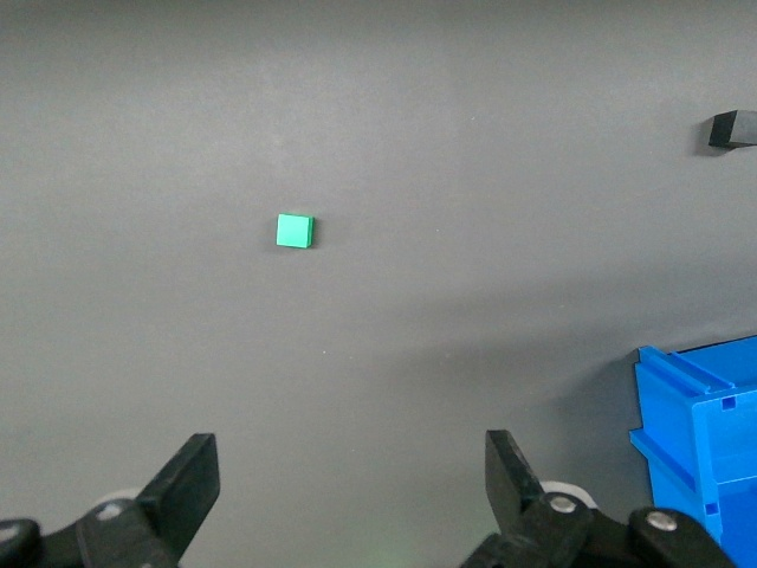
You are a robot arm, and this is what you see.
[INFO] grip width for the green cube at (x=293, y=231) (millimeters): 42
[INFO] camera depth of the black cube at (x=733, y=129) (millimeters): 507
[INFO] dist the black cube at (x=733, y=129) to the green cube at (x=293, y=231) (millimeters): 508
